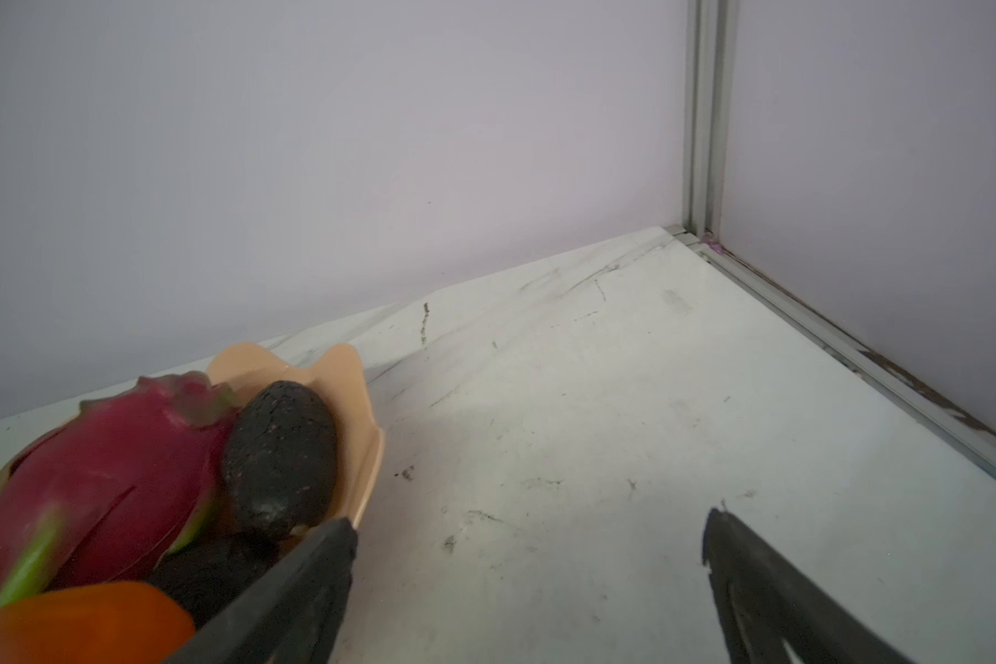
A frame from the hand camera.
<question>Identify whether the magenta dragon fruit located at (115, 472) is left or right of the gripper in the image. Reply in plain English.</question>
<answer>For the magenta dragon fruit located at (115, 472), it's left.</answer>
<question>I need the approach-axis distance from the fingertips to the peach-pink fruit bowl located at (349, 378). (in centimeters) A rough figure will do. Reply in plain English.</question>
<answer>About 13 cm.</answer>
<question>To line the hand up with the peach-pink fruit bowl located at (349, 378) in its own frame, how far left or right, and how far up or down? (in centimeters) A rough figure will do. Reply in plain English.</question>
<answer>The in-plane displacement from the gripper axis to the peach-pink fruit bowl located at (349, 378) amounts to 11 cm left and 4 cm down.</answer>
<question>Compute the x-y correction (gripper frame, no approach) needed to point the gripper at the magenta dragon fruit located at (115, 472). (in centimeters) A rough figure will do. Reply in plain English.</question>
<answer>The in-plane displacement from the gripper axis to the magenta dragon fruit located at (115, 472) amounts to 19 cm left and 5 cm down.</answer>
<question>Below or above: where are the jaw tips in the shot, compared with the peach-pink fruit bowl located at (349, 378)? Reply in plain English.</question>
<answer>The jaw tips appear below the peach-pink fruit bowl located at (349, 378) in the shot.</answer>
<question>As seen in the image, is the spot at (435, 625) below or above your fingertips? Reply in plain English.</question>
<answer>The spot at (435, 625) appears below the fingertips in the image.</answer>
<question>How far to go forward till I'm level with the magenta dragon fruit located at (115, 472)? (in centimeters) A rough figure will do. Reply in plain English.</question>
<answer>Something like 6 cm.</answer>
